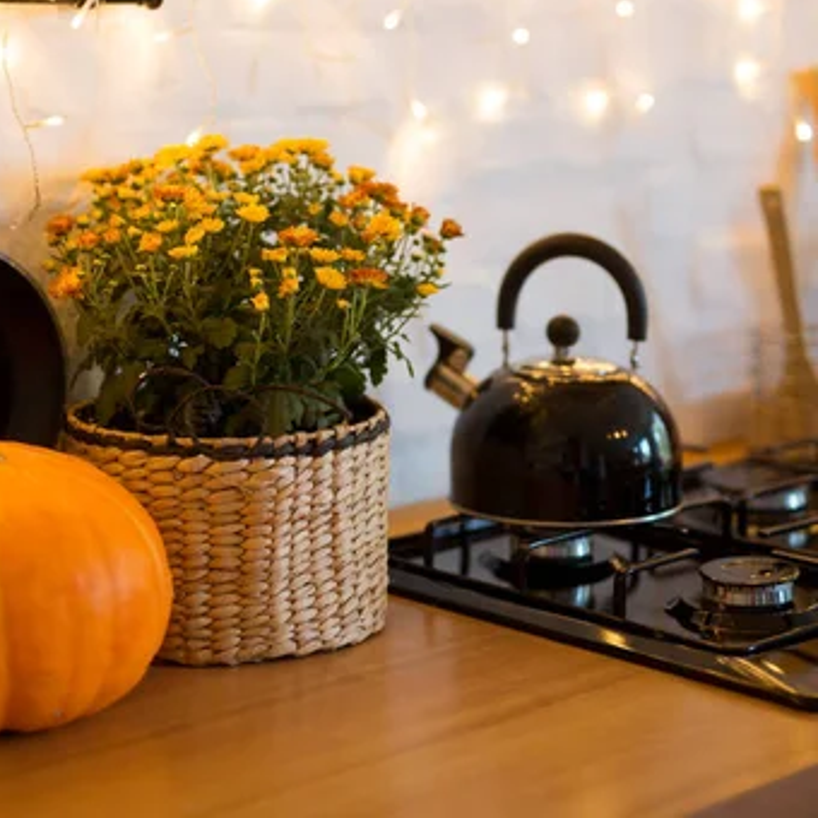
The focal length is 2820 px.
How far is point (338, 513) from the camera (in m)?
2.14
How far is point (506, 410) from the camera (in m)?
2.34
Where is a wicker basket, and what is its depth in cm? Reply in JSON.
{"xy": [261, 535], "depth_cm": 210.4}
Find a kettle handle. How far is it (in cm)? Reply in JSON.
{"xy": [588, 256], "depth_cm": 242.9}
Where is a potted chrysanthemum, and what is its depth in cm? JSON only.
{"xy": [246, 378], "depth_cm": 212.4}
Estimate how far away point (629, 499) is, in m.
2.31
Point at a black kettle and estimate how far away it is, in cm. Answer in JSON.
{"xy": [559, 417], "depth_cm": 231.7}
